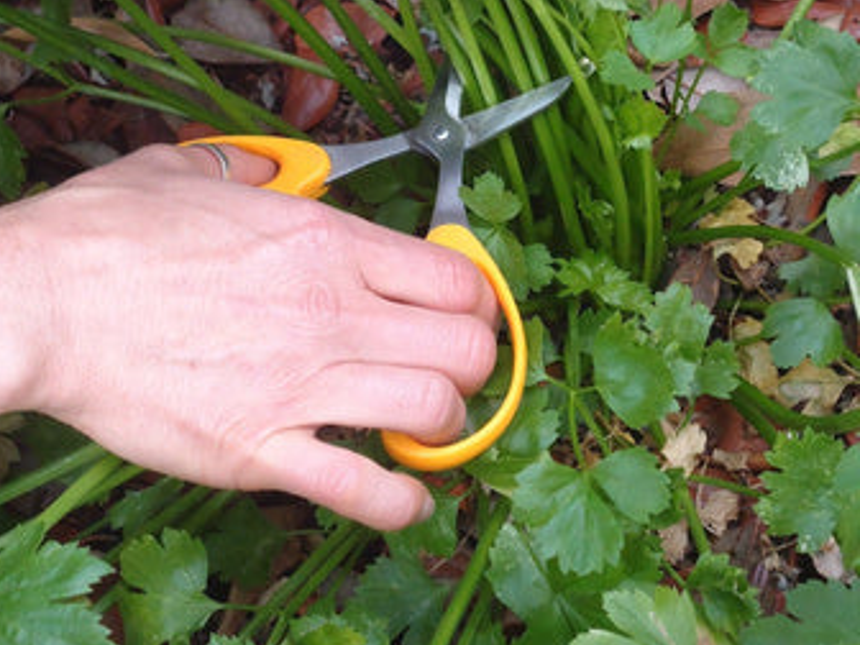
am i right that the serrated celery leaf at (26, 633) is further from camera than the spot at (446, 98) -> nope
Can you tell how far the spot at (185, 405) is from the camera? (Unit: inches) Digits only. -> 27.0
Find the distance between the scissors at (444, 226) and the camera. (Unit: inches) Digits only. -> 30.7
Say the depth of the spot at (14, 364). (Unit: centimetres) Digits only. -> 67.5
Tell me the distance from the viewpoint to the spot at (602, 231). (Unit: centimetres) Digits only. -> 83.3
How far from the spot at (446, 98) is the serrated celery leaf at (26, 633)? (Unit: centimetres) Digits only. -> 25.9
